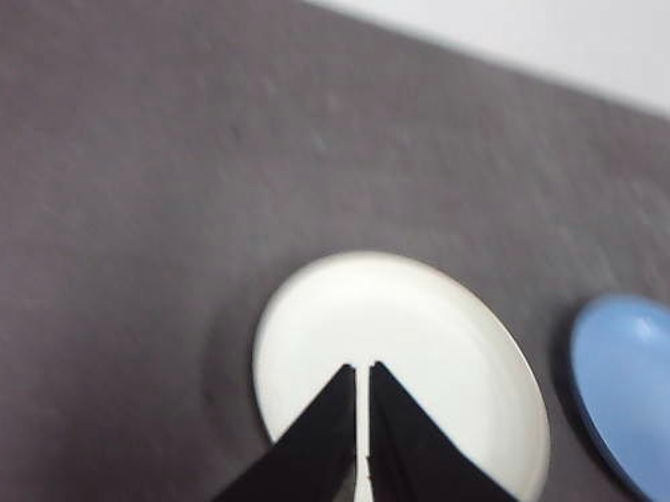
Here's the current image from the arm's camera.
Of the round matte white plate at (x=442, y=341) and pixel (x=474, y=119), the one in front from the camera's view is the round matte white plate at (x=442, y=341).
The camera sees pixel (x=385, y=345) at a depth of 429 millimetres.
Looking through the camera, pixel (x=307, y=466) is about 84 millimetres away.
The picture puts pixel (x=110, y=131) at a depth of 462 millimetres.
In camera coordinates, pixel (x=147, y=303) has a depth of 385 millimetres.
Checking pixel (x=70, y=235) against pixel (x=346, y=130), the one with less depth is pixel (x=70, y=235).
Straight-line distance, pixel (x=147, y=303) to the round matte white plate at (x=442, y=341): 208 millimetres.
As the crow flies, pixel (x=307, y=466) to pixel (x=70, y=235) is 354 millimetres.
